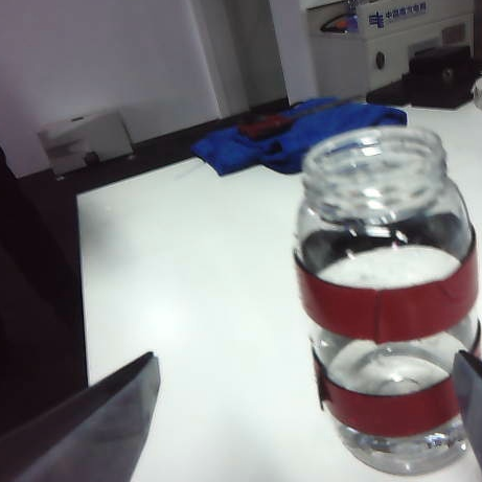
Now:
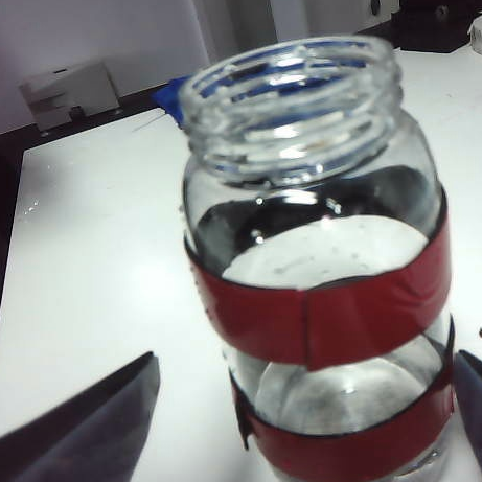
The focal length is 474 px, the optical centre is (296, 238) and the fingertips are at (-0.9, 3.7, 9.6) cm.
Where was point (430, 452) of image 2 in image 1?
[454, 421]
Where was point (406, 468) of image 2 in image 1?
[438, 430]
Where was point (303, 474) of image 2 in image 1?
[365, 425]
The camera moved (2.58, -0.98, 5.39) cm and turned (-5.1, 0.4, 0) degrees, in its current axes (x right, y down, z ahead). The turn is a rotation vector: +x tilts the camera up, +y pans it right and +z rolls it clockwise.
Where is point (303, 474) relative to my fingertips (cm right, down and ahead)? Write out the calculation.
In image 1: (365, 425)
Lens distortion: small
With the camera's turn undone = (365, 425) rotated by (5.1, -0.4, 0) degrees = (360, 378)
Disparity in y = 378 - 474 = -96 px
Pixels from centre = 378 - 238 = 140 px
Depth = (focal length × move down - pixels from centre × move ahead) / disparity = (474 × (-0.98) - 140 × 5.39) / (-96) = (-464.52 - 754.6) / (-96) = -1219.12 / (-96) = 12.7 cm
Right of the camera = (x - centre x) × depth / focal length = (303 - 296) × 12.7 / 474 = 0.2 cm
Down from the camera = (y - centre y) × depth / focal length = (474 - 238) × 12.7 / 474 = 6.3 cm
From the fingertips = (right, down, depth) - fingertips = (0.2, 6.3, 12.7) - (-0.9, 3.7, 9.6) = (1.1, 2.6, 3.1) cm
Would closing now pinch that exact spot? no
